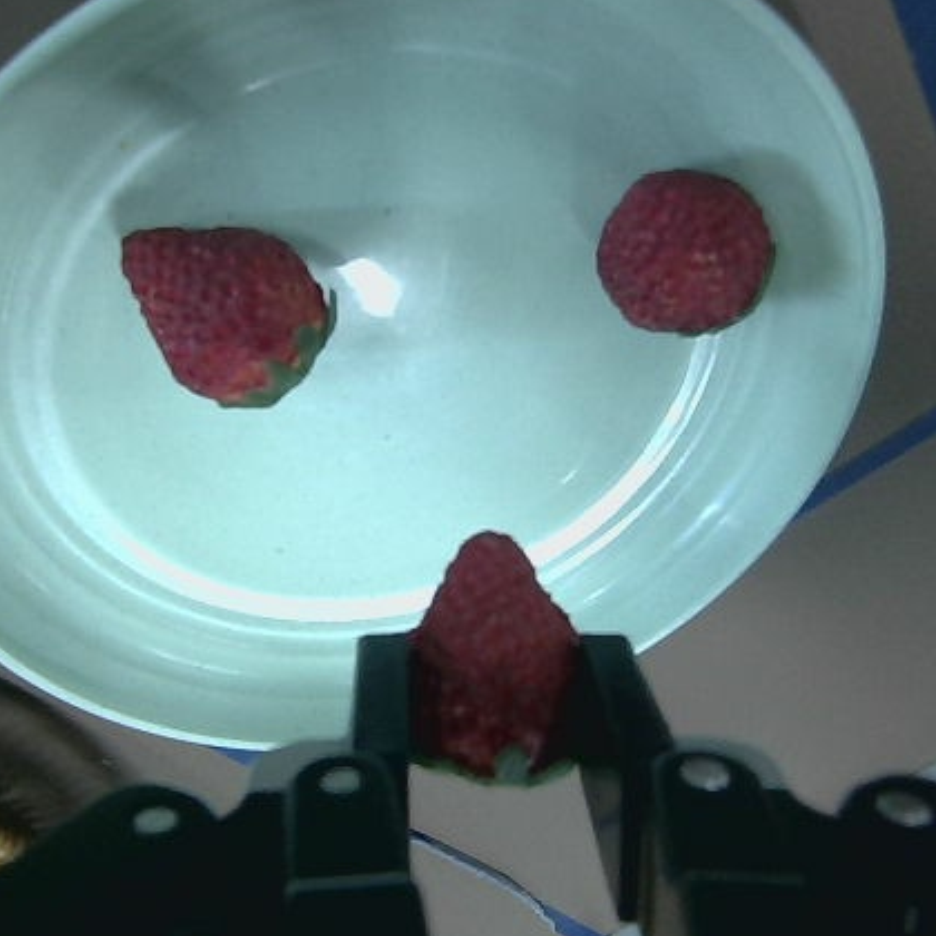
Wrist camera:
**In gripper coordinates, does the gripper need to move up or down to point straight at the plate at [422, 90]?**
up

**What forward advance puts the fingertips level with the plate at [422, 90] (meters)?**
0.038

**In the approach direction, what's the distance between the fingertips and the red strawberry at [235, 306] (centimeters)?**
2.8

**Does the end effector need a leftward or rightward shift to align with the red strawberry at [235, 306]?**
left

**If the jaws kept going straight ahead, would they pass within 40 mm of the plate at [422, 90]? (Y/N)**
N

